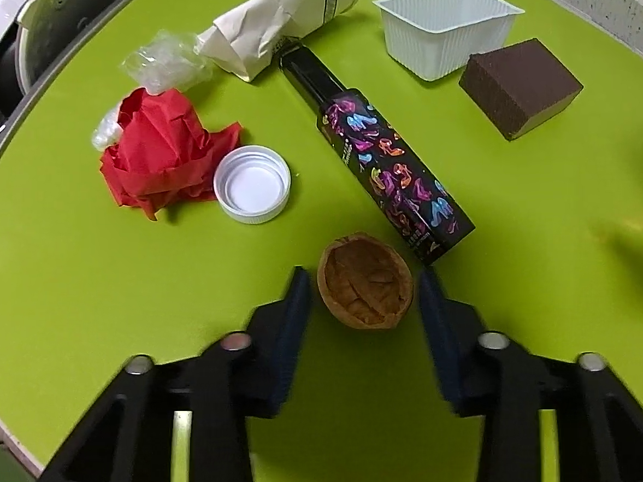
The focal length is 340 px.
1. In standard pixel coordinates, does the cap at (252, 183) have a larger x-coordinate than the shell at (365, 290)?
no
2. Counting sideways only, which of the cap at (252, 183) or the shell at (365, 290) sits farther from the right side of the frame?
the cap
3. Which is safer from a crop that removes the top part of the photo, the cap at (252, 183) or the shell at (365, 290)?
the shell
